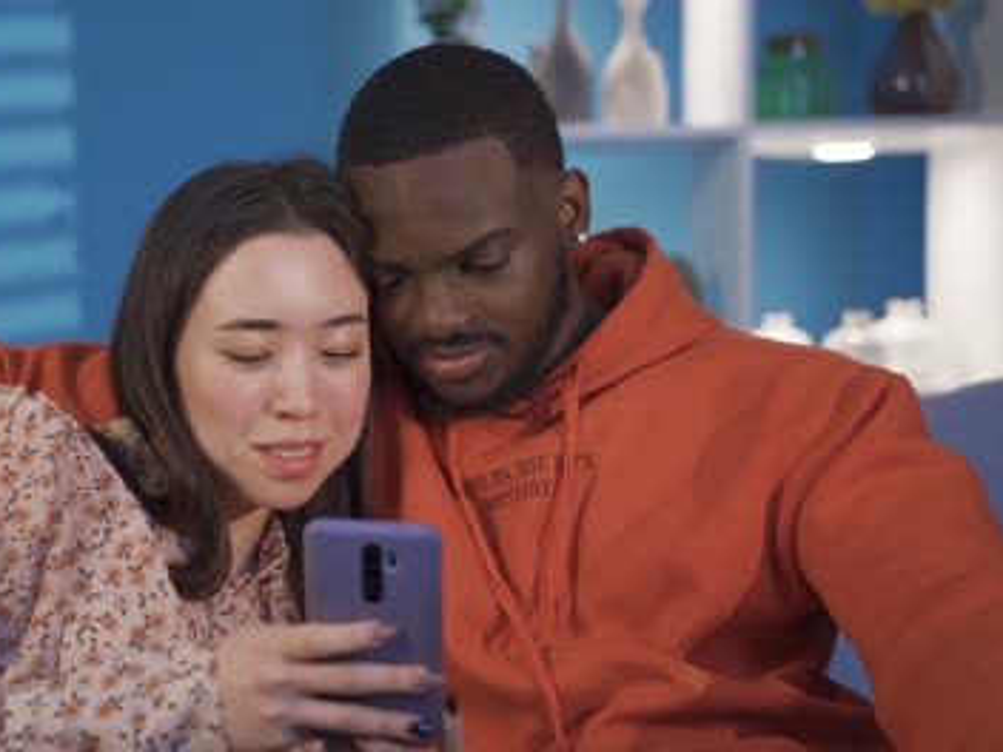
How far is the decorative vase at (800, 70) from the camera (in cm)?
373.6
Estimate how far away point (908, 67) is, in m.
3.68
